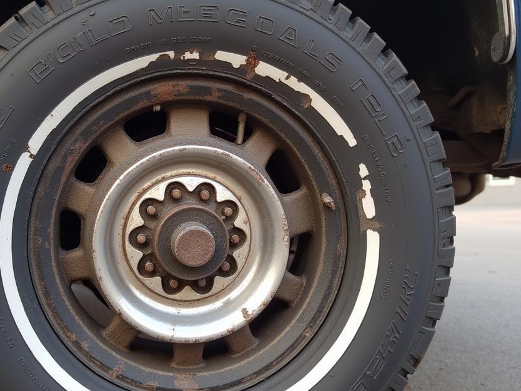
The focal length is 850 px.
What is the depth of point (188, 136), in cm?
113.9
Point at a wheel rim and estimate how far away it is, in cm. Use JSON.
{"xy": [152, 258], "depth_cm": 112.9}
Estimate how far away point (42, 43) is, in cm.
106.3
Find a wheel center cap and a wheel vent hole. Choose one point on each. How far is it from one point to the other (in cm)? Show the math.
Wheel center cap: at (193, 244), depth ≈ 110.2 cm
Wheel vent hole: at (227, 126), depth ≈ 124.8 cm
Difference across the image ≈ 17.1 cm
Depth difference = 124.8 - 110.2 = 14.6 cm
Total distance = √(difference across the image² + depth difference²) = √(17.1² + 14.6²) = 22.5 cm
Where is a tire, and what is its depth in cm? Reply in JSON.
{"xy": [237, 68], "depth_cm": 109.9}
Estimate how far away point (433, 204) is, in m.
1.11
